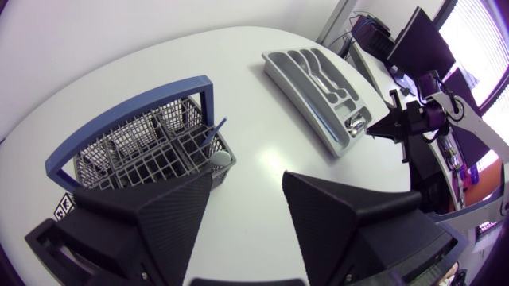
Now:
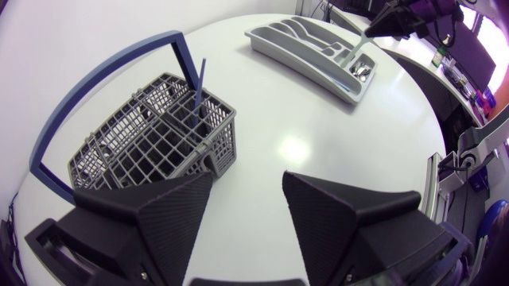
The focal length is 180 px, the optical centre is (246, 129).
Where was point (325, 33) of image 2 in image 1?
[336, 74]
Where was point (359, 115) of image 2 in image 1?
[337, 168]
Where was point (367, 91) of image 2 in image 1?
[353, 146]
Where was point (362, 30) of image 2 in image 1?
[373, 75]
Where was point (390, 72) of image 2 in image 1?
hidden
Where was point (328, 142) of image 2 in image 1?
hidden
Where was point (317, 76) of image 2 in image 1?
[313, 121]
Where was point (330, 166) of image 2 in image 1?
hidden
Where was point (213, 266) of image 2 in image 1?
hidden
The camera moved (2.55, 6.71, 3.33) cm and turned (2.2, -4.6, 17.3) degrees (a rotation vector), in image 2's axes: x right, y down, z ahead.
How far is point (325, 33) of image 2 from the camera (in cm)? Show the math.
Match in image 1: (336, 74)
Lens distortion: too large to triangulate
Depth by eye ≈ 53.7 cm
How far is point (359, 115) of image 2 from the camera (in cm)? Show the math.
Match in image 1: (337, 168)
Lens distortion: too large to triangulate
Depth by eye ≈ 36.2 cm
